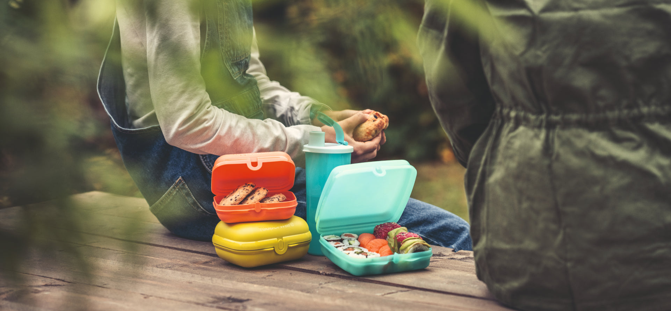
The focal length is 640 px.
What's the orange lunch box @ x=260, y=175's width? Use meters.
Best guess: 0.127 meters.
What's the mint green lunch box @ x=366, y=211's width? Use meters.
Best guess: 0.177 meters.
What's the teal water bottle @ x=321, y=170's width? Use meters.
Best guess: 0.069 meters.
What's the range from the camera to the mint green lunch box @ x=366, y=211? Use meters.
I'd estimate 1.057 meters.
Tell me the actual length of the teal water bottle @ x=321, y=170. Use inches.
around 8.5 inches
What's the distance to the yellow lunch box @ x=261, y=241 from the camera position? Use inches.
Maybe 38.2 inches.
